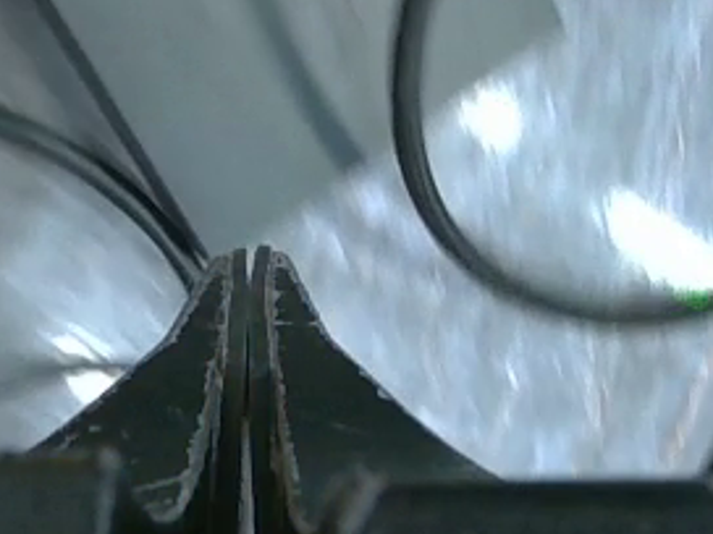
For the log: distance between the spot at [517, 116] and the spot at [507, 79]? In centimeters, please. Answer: They're about 1.0 cm apart.
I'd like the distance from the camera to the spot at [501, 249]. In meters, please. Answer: It's roughly 0.279 m from the lens.
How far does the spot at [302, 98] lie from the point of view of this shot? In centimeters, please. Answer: The camera is 22.0 cm from the spot at [302, 98].
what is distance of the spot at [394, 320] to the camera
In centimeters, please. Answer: Approximately 27.1 cm.
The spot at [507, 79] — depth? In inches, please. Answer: It's 10.5 in away.
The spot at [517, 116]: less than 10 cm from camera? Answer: No.
